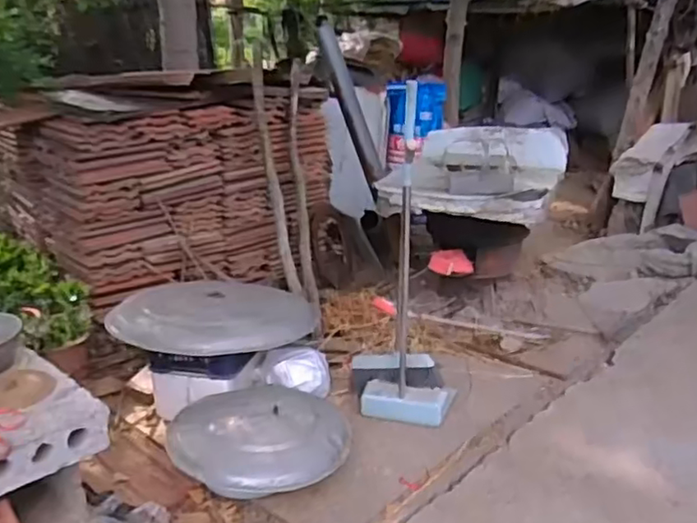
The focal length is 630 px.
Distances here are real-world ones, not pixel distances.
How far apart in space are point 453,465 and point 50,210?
1.78 meters

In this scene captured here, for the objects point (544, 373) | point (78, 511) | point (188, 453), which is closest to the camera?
point (78, 511)

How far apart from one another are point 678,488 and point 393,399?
31.15 inches

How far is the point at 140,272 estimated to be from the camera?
97.51 inches

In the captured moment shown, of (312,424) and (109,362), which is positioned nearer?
(312,424)

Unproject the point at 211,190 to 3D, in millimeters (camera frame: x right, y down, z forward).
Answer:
(-552, -280, 2618)

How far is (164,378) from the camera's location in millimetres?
1826

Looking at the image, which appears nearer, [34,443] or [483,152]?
[34,443]

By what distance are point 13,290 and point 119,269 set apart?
0.35m

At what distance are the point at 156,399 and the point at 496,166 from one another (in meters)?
1.63

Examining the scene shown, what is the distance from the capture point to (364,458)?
1649mm

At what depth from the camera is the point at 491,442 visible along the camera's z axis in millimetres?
1734

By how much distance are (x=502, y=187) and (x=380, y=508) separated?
1309 millimetres

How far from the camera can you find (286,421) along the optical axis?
1538 millimetres

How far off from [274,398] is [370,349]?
756mm

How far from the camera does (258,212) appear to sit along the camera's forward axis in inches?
110.24

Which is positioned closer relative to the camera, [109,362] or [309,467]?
[309,467]

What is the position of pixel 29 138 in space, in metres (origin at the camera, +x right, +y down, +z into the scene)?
(-1.198, -0.452, 2.475)

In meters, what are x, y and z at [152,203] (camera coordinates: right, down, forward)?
(-0.740, -0.211, 2.449)

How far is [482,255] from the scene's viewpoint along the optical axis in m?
2.59

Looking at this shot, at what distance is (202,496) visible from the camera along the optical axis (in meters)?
1.55

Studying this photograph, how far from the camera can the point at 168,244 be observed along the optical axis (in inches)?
99.97

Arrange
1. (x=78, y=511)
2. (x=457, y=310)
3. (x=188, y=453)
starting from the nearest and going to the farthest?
1. (x=78, y=511)
2. (x=188, y=453)
3. (x=457, y=310)
